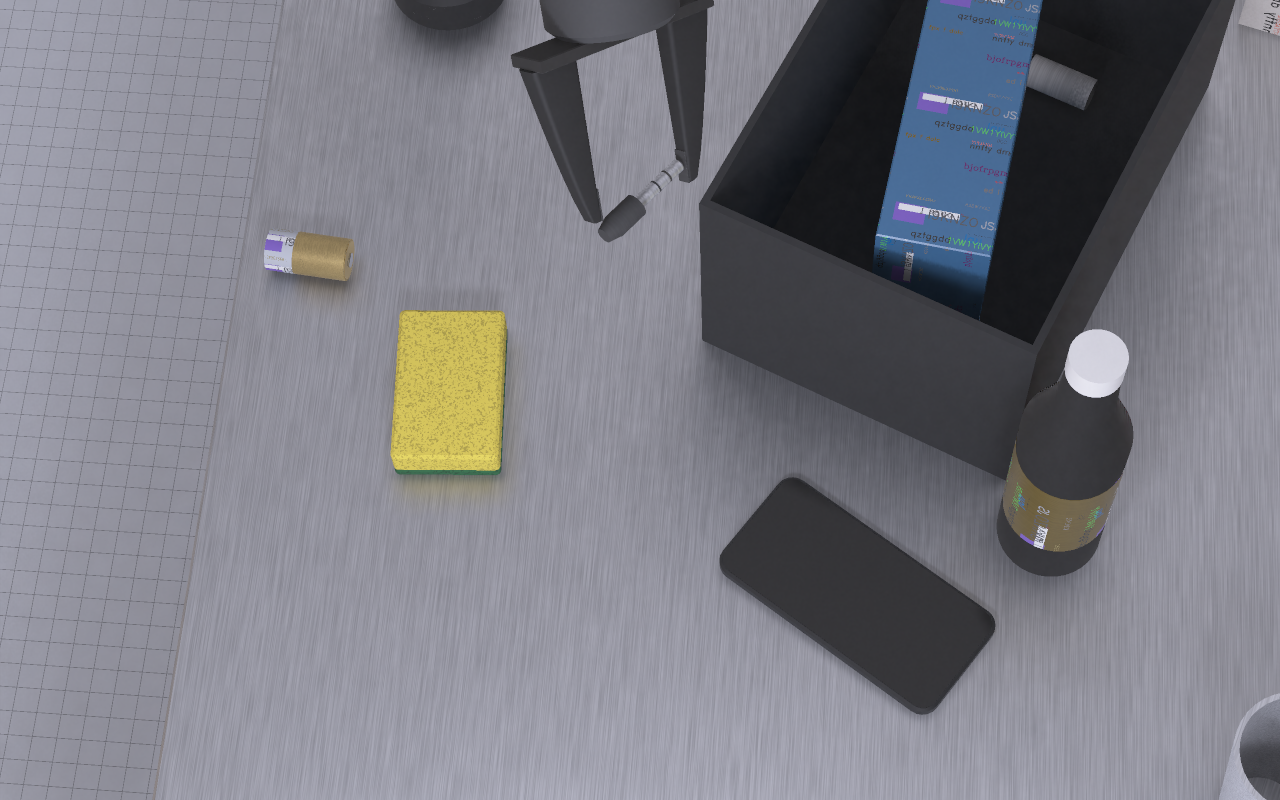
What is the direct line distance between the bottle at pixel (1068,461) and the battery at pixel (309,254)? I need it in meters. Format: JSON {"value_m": 0.49}
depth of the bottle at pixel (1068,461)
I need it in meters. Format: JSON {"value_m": 1.39}
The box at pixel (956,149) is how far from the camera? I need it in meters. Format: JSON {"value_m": 1.45}
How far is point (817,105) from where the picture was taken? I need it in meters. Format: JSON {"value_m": 1.58}
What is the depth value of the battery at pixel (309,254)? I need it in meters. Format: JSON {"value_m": 1.60}
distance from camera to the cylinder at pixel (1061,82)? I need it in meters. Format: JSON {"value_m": 1.63}
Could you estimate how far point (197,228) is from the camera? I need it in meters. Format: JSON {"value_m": 2.53}
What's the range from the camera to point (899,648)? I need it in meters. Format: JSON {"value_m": 1.50}
